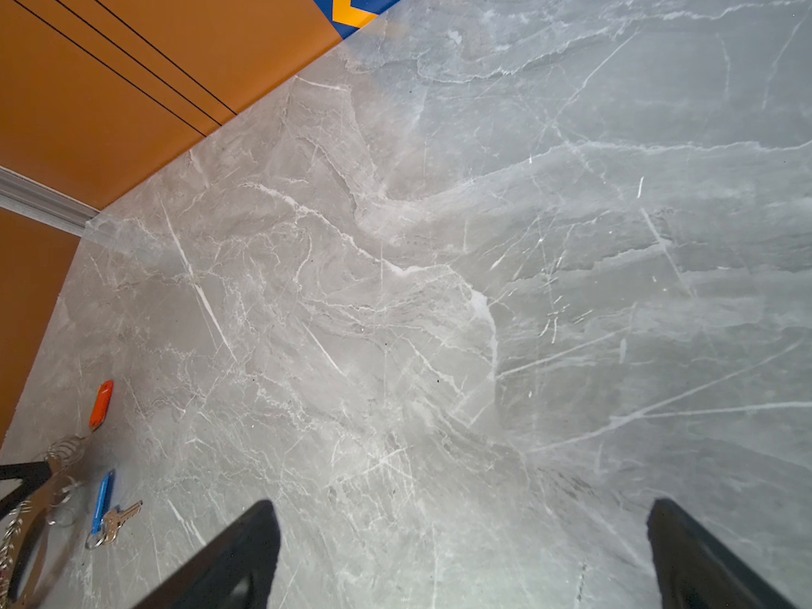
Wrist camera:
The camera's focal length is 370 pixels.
Operator: What is the Euclidean distance from the gripper fingertips to the blue-tagged key? I need it in centimetres. Return JSON.
Robot: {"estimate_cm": 43.5}
